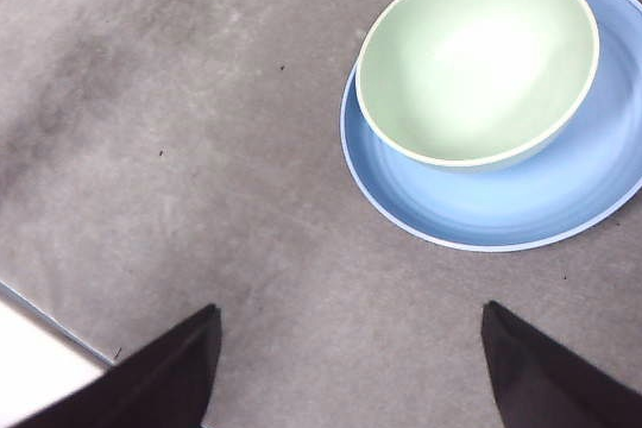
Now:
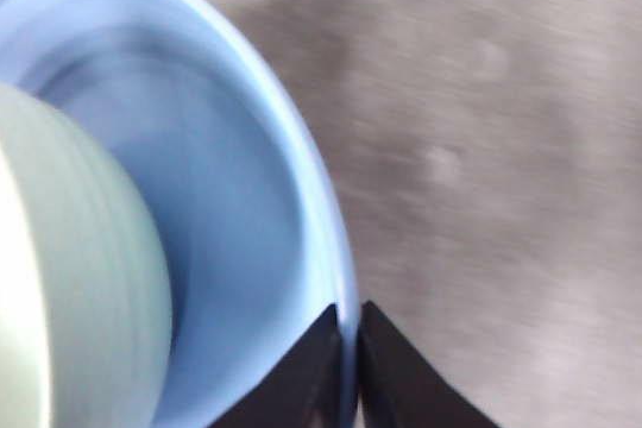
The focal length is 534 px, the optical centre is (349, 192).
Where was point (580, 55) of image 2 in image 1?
out of view
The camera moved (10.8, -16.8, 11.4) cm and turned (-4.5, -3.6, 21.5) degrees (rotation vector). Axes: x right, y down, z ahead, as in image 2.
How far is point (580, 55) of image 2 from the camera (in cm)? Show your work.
Match in image 1: out of view, so can't triangulate
Depth by eye ≈ 19.0 cm
